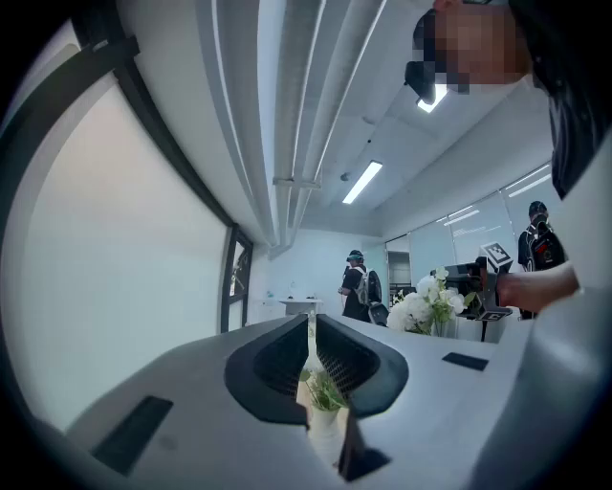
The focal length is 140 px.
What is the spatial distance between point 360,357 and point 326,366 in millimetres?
43

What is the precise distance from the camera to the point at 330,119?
0.604 metres

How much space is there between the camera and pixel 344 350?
7.1 cm

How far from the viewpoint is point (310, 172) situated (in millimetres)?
1030

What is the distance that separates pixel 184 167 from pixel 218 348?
87.5 centimetres

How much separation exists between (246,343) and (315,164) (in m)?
1.065

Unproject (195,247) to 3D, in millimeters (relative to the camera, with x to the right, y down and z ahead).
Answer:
(-722, 39, 787)

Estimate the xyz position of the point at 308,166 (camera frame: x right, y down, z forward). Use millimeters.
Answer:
(-2, -541, 970)

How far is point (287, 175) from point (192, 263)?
894 millimetres

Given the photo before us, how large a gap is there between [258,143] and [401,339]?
914mm

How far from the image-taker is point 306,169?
1.012 meters

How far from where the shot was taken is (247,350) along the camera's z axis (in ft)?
0.178

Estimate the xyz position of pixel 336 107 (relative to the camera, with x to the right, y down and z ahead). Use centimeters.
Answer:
(13.0, -63.7, 53.7)

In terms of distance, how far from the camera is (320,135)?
0.714 m

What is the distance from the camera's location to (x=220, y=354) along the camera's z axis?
0.158 feet

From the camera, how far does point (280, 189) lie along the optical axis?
47.12 inches

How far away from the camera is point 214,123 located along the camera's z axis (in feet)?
1.373
